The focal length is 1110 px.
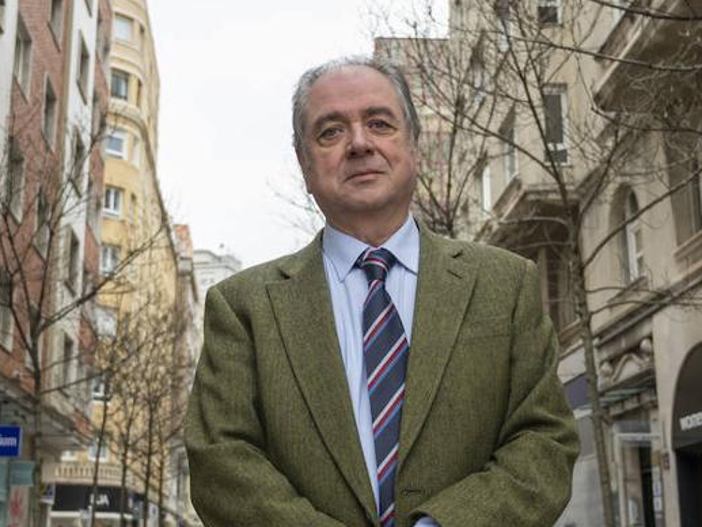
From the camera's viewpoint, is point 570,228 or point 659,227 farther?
point 659,227

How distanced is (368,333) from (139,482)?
59.9 m

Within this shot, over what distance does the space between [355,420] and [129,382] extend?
29.4 metres

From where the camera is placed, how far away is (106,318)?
4668cm

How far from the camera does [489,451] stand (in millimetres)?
2168

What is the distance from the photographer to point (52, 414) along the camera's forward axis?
2836cm

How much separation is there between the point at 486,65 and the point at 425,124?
6734 mm

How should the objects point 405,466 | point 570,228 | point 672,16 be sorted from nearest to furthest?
point 405,466, point 672,16, point 570,228

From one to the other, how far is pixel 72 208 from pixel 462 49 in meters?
7.41

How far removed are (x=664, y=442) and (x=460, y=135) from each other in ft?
22.0

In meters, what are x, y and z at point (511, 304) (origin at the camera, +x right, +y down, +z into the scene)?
(0.32, 0.08, 2.25)

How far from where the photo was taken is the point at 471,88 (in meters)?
13.9

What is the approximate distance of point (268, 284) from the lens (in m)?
2.31

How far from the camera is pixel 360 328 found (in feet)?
7.38

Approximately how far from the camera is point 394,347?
86.4 inches

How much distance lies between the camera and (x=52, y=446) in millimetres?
34223

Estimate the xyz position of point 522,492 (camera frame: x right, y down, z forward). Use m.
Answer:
(0.31, 0.41, 2.03)

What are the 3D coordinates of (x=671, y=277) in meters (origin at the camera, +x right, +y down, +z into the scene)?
(5.63, 0.25, 19.97)

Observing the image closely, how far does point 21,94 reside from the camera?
26715mm

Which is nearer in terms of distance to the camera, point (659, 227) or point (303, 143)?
point (303, 143)

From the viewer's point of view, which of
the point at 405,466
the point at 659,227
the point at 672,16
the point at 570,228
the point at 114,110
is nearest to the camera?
the point at 405,466

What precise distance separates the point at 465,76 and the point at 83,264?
23.5 meters

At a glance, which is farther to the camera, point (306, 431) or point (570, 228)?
point (570, 228)
